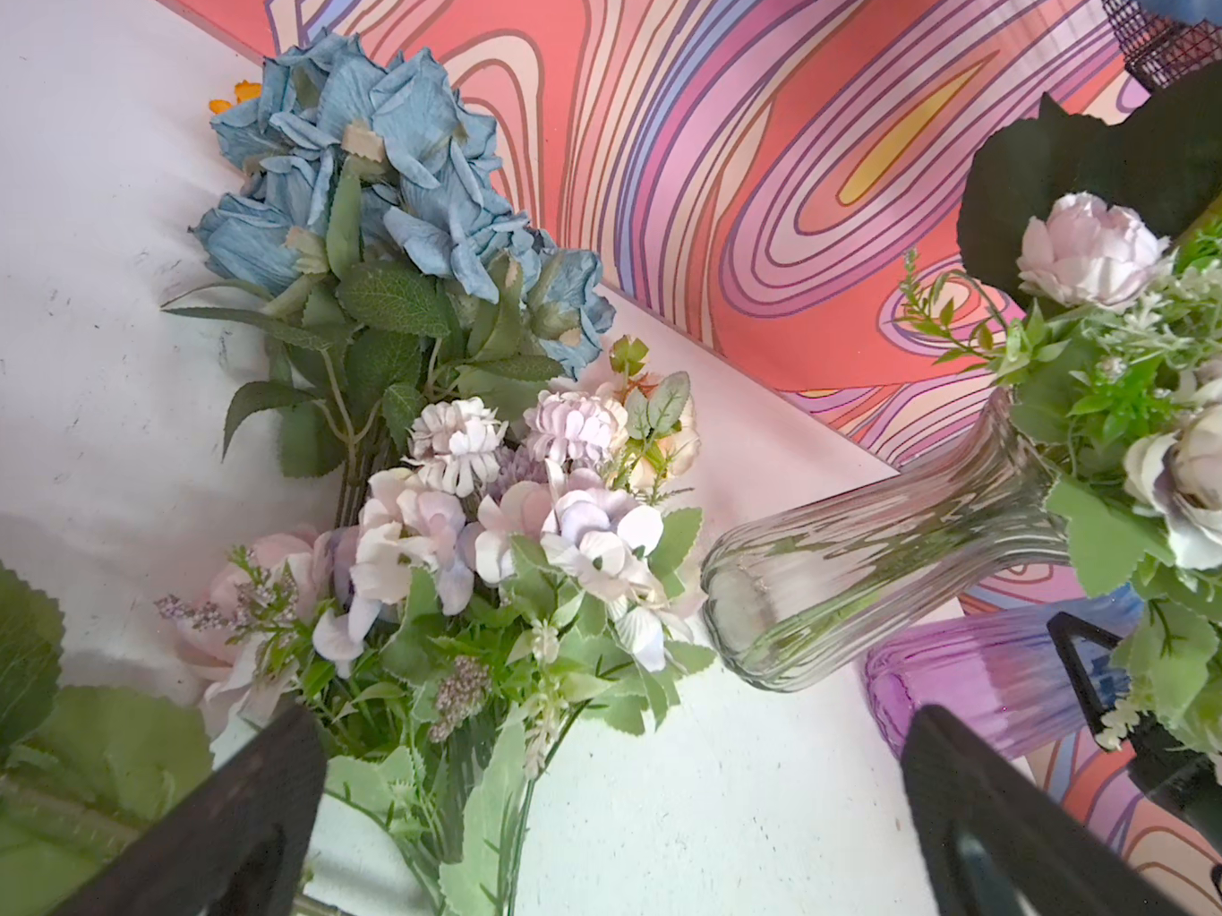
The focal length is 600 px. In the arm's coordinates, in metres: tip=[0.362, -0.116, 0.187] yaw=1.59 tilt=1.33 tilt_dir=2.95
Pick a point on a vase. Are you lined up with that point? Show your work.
Vase: at (831, 573)
Spot straight below the gripper: (230, 903)
Gap right in the picture ≈ 0.246 m
Gap up in the picture ≈ 0.155 m
Picture right, in the arm's axes = (cos(yaw), sin(yaw)) = (cos(1.59), sin(1.59)) = (-0.019, 1.000)
Picture up, in the arm's axes = (-sin(yaw), cos(yaw)) = (-1.000, -0.019)
Move = gap right × picture right + gap up × picture up = 0.246 × (-0.019, 1.000) + 0.155 × (-1.000, -0.019) = (-0.160, 0.243) m
Target = tip + move = (0.362, -0.116) + (-0.160, 0.243) = (0.202, 0.127) m
Length of the move = √((-0.160)² + 0.243²) = 0.291 m
Lined up (within 0.02 m)? 0.291 ≥ 0.02, so no
